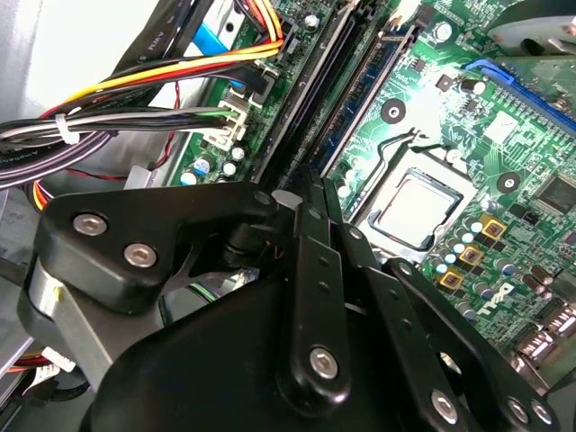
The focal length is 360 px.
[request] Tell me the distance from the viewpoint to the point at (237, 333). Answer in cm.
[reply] 7.1 centimeters
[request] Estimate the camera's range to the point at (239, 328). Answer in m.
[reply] 0.072 meters
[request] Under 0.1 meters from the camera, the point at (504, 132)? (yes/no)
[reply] no
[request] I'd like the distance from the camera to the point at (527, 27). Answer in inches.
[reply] 4.6 inches
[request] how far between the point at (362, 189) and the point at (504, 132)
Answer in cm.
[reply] 7.5 centimeters
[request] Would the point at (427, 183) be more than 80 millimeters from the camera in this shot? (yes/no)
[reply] yes
